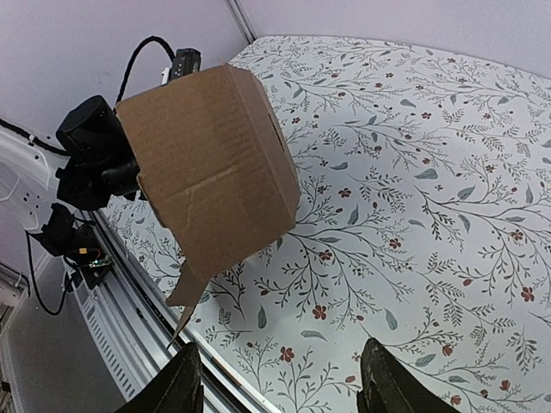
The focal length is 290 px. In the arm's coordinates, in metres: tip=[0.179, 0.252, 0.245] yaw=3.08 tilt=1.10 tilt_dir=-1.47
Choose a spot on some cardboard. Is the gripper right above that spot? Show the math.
Cardboard: pixel (217, 178)
Going straight down, the gripper lands at: (344, 377)
Error right in the image ≈ -0.025 m
Error up in the image ≈ 0.079 m
Image right, in the arm's axes = (cos(yaw), sin(yaw)) = (cos(3.08), sin(3.08)) = (-0.998, 0.062)
Image up, in the arm's axes = (-sin(yaw), cos(yaw)) = (-0.062, -0.998)
Move = error right · image right + error up · image up = -0.025 · (-0.998, 0.062) + 0.079 · (-0.062, -0.998) = (0.020, -0.080) m
Goal = tip + move = (0.179, 0.252) + (0.020, -0.080) = (0.199, 0.172) m
Length of the move = √(0.020² + (-0.080)²) = 0.082 m
Lined up (within 0.02 m)? 0.082 ≥ 0.02, so no
